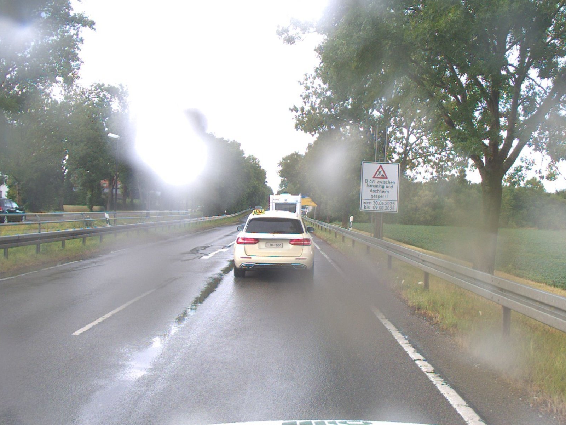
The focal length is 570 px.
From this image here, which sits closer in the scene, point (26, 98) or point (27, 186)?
point (26, 98)

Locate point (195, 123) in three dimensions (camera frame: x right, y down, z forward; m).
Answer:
(-11.74, -11.35, 76.61)

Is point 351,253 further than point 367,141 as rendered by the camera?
No

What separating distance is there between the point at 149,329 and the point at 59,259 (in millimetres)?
10660

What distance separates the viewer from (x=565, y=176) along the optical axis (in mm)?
18905

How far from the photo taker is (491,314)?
8.56m

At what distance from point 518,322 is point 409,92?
48.3 feet

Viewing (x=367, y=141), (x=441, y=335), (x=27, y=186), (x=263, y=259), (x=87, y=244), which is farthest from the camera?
(x=27, y=186)

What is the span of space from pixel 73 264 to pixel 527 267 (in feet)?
76.9

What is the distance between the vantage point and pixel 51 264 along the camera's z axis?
15.9 m

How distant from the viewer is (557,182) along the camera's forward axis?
18.7 meters

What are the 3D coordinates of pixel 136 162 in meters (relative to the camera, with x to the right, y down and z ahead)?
(-15.53, -5.01, 60.88)

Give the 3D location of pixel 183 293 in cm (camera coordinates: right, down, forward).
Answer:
(-183, 142, 1056)

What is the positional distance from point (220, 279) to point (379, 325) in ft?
16.5

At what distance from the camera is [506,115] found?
18.6 metres

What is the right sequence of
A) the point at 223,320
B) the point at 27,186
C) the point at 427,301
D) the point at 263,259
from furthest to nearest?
the point at 27,186 > the point at 263,259 > the point at 427,301 > the point at 223,320

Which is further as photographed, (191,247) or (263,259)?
(191,247)

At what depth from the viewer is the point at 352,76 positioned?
1369 cm

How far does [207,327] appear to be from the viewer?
751 cm

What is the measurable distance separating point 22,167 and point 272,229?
47178mm

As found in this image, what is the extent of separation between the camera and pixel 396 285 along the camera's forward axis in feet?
36.4

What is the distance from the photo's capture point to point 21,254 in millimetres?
18035

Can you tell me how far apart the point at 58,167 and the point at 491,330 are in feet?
205
